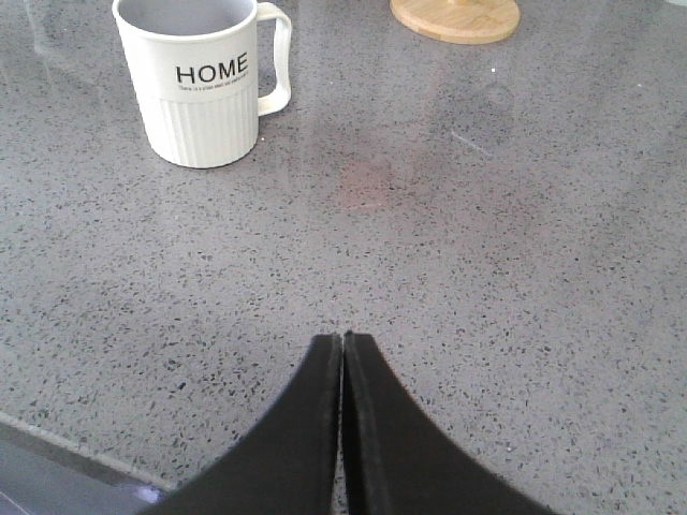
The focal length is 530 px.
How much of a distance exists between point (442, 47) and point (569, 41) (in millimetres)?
135

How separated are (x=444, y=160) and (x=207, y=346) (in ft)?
0.72

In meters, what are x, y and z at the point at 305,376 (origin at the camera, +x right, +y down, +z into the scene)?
(-0.006, 0.023, 0.093)

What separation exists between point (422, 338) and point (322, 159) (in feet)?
0.51

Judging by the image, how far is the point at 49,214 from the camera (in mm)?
322

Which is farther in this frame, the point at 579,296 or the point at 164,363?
the point at 579,296

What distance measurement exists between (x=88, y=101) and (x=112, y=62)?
55 millimetres

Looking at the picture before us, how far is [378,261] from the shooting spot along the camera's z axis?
0.32 meters

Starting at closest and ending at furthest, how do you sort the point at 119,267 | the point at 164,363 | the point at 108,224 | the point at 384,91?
the point at 164,363
the point at 119,267
the point at 108,224
the point at 384,91

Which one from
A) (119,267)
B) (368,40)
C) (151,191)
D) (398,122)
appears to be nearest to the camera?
(119,267)

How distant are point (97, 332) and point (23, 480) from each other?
2.88 inches

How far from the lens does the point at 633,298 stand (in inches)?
12.48

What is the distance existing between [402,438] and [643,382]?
0.846ft

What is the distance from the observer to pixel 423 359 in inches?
10.89

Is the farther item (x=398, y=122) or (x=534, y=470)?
(x=398, y=122)

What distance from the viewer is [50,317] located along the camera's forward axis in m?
0.28

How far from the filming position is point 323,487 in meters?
0.06

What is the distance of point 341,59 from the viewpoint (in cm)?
47.4

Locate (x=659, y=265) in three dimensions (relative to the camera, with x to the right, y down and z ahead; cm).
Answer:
(20.2, 1.3, 33.8)

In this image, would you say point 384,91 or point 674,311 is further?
point 384,91

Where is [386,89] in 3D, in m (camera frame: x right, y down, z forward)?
(0.039, -0.131, 0.447)

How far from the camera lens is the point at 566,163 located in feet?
1.31

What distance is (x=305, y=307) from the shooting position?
0.29m
